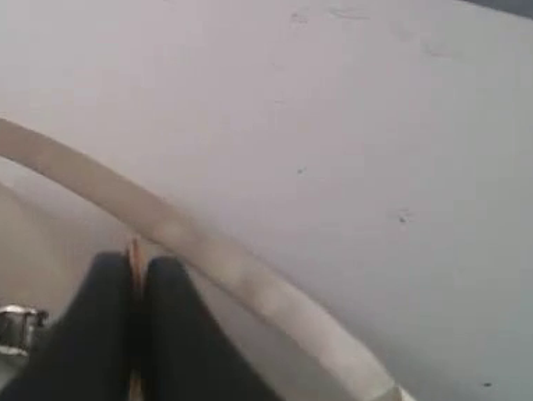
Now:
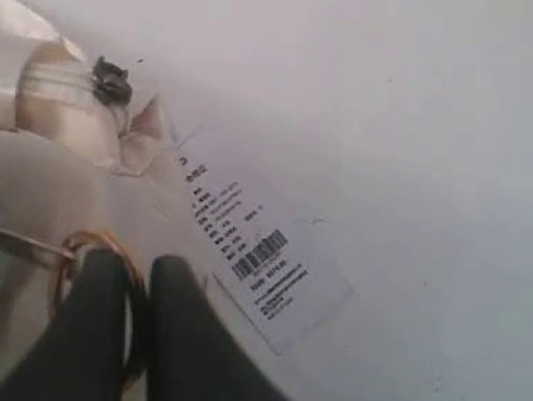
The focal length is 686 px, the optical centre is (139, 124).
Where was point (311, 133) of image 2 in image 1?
out of view
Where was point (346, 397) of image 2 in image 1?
out of view
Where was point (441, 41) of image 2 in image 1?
out of view
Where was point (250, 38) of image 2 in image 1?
out of view
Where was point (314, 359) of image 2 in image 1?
out of view
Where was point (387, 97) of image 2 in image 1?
out of view
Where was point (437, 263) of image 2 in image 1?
out of view
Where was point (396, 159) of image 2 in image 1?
out of view
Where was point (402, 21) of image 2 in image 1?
out of view
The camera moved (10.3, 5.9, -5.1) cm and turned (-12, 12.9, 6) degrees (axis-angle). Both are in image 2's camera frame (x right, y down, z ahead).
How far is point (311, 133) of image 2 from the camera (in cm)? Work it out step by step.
Match in image 1: out of view, so can't triangulate
Depth by eye ≈ 36.0 cm
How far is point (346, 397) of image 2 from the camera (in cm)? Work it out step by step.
Match in image 1: out of view, so can't triangulate
Depth by eye ≈ 32.4 cm
